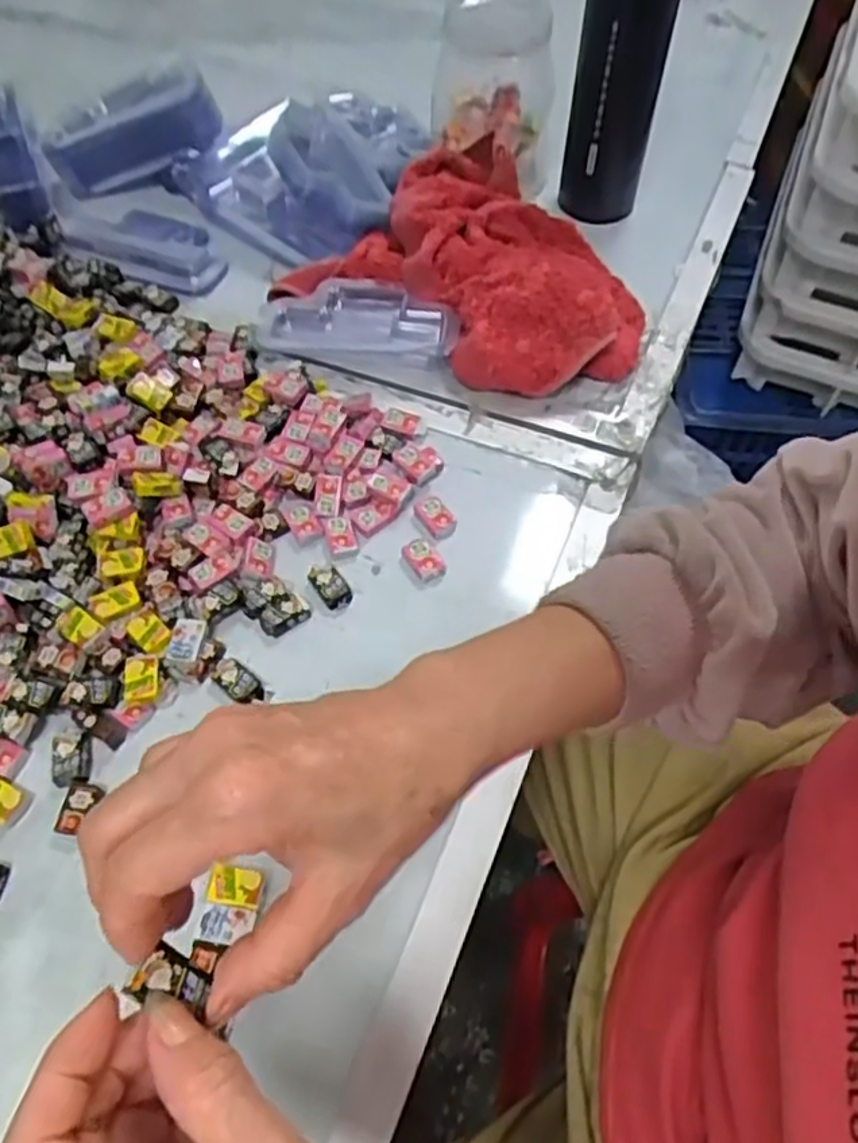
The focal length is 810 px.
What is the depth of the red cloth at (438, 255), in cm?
59.5
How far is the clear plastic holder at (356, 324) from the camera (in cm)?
58.1
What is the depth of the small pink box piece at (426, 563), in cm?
49.0
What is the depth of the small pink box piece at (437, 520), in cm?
50.6
